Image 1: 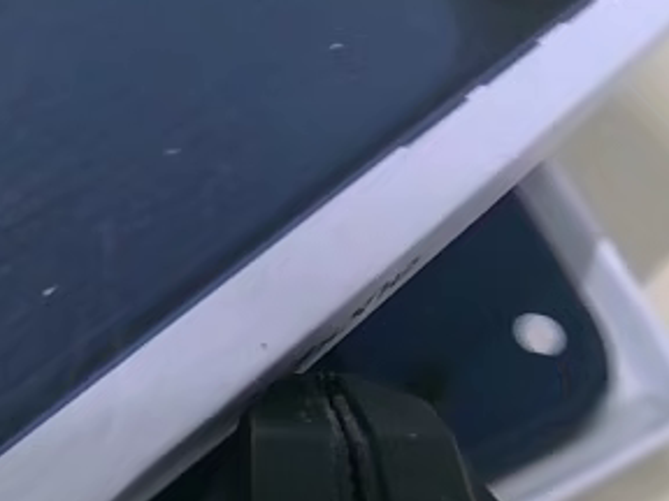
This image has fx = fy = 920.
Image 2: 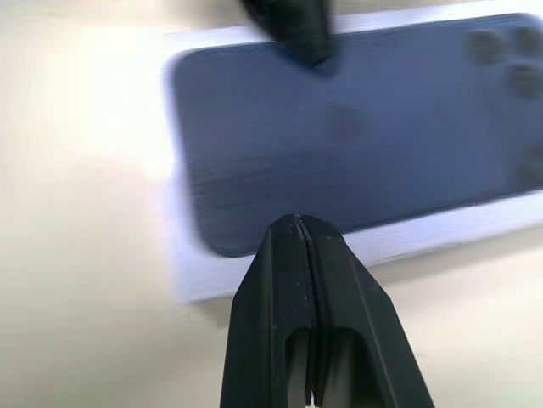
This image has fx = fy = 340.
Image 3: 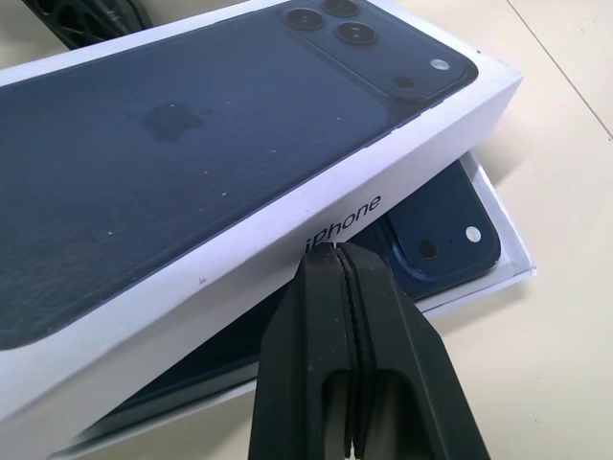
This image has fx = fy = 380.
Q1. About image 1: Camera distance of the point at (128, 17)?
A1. The point at (128, 17) is at a depth of 10.0 cm.

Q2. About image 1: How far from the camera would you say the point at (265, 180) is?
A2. The point at (265, 180) has a depth from the camera of 9.6 cm.

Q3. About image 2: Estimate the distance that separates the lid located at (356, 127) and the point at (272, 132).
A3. The estimated distance from the point at (272, 132) to the lid located at (356, 127) is 2.9 cm.

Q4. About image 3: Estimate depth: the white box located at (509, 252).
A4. The white box located at (509, 252) sits 13.7 cm from the camera.

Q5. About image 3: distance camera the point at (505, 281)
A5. Along the camera's viewing axis, the point at (505, 281) is 13.3 cm out.

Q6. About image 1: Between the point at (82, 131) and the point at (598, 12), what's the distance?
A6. As the crow flies, the point at (82, 131) to the point at (598, 12) is 6.1 cm.

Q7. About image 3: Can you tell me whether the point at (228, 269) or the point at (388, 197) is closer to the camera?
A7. Comparing the point at (228, 269) and the point at (388, 197), the smaller distance from the camera belongs to the point at (228, 269).

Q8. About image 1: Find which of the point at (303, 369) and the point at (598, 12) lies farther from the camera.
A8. From the camera's viewpoint, the farther of the point at (303, 369) and the point at (598, 12) is the point at (598, 12).

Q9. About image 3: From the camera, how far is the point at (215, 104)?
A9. Seen from the camera, the point at (215, 104) lies at a depth of 10.3 cm.

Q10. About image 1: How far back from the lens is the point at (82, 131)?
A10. The point at (82, 131) lies at roughly 9.3 cm from the camera.

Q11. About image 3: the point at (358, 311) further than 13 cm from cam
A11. No

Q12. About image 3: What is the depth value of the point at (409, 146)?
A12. The distance from the camera to the point at (409, 146) comes out to 9.9 cm.

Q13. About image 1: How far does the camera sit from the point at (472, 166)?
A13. The distance from the camera to the point at (472, 166) comes out to 9.9 cm.

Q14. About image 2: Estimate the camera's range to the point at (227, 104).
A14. The depth of the point at (227, 104) is 11.1 cm.

